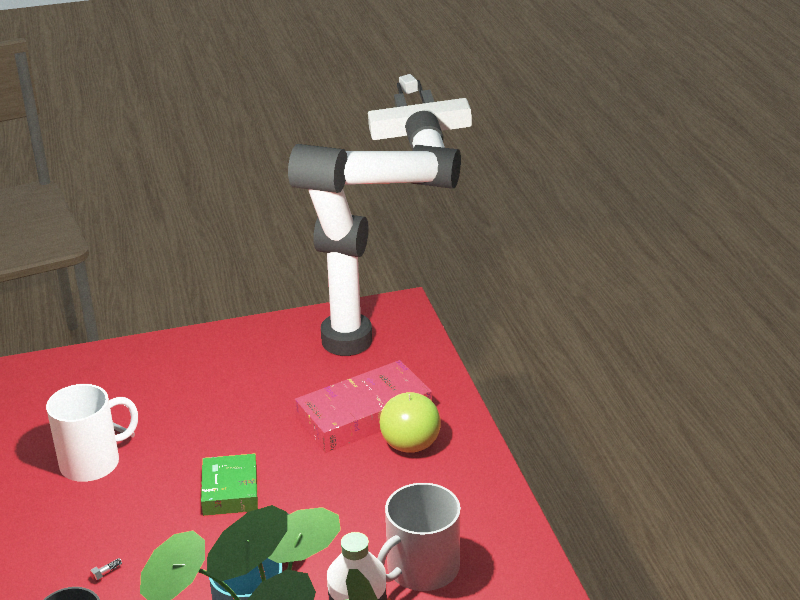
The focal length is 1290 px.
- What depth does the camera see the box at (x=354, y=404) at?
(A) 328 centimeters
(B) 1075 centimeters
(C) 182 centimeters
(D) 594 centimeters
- (C)
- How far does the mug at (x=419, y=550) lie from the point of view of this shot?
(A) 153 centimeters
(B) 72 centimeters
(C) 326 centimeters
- (A)
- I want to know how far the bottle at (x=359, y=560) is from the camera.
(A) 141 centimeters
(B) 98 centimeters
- (A)
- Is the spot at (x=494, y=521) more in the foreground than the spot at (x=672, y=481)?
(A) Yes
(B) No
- (A)
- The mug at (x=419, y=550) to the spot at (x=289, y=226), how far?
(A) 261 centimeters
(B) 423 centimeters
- (A)
